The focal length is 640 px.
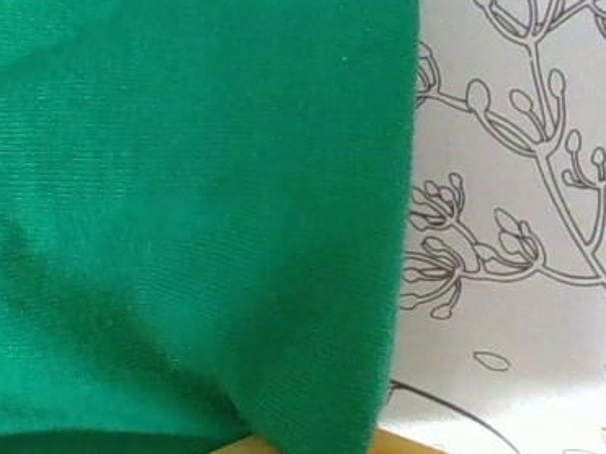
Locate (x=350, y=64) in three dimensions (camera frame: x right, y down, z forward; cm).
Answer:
(0.8, -2.6, 10.1)

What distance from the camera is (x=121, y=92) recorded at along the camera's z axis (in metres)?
0.104

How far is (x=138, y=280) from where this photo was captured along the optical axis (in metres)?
0.106

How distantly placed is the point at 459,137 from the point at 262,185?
0.036m

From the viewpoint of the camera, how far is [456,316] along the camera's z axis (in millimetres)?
116

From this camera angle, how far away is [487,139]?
111mm

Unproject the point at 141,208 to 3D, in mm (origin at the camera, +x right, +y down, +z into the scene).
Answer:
(-27, -3, 106)

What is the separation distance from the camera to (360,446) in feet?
0.263

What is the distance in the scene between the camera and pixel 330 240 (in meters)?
0.099

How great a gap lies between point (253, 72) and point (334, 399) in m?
0.053

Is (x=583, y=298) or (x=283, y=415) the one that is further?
(x=583, y=298)

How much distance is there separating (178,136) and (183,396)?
4.3cm

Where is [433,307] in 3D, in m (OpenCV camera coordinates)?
(0.024, 0.015, 0.116)

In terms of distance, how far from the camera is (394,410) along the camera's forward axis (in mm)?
119

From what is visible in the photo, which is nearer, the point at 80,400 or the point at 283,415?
the point at 283,415

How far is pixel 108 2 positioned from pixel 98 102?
0.017 meters

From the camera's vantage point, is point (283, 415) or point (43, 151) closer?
point (283, 415)

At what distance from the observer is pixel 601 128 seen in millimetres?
110

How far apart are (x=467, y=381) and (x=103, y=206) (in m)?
0.072

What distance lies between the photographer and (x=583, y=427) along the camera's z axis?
11.8cm

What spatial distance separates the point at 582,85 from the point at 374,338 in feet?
0.191
